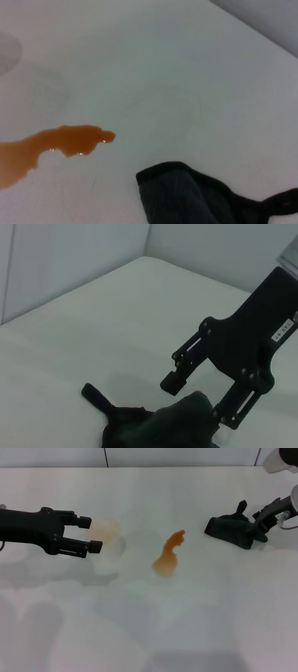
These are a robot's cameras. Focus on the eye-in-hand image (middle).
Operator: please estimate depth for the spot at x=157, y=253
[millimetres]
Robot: 977 millimeters
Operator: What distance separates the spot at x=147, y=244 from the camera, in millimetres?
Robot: 977 millimeters
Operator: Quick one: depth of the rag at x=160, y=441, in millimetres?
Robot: 495 millimeters
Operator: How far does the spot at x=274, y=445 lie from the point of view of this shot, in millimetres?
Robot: 570 millimeters
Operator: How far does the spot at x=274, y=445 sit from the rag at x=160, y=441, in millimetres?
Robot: 136 millimeters
